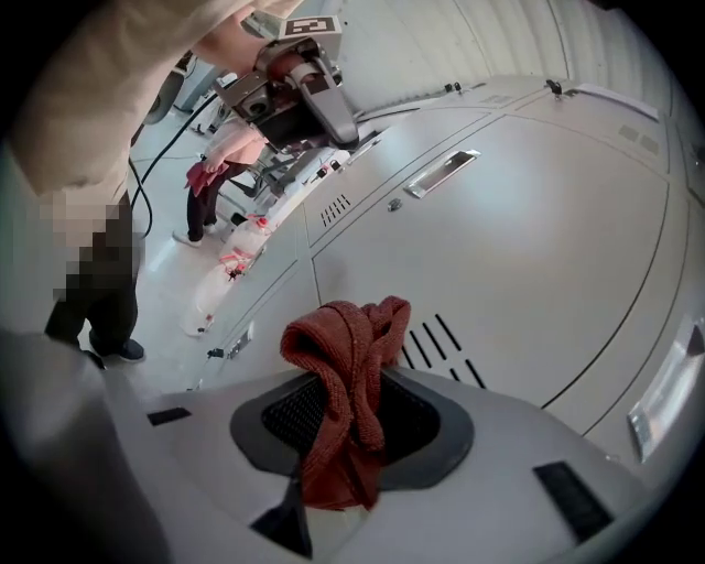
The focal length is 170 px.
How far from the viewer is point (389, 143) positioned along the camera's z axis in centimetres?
31.0

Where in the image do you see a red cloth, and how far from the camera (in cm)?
(346, 384), 8.3 cm

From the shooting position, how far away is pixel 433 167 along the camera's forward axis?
185 mm

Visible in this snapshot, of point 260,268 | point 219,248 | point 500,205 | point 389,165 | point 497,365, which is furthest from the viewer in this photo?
point 219,248

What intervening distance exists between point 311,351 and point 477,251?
0.138 metres

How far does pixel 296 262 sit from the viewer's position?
288 mm

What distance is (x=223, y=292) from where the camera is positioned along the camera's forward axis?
26.36 inches

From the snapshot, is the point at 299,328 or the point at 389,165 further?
the point at 389,165

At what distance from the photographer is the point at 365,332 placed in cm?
9.9

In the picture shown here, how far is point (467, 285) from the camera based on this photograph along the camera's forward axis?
106 mm

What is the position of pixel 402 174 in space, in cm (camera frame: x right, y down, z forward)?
(7.3, -16.0, 21.8)

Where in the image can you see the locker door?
(519, 253)

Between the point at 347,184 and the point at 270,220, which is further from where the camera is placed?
the point at 270,220

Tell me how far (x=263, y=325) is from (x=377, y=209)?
0.261 metres

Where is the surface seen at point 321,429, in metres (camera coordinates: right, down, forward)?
(-0.019, 0.085, 0.077)

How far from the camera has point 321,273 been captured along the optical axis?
0.733ft

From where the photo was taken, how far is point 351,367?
87 mm

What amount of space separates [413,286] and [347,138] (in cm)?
15.5

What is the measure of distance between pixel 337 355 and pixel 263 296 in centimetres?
29.3
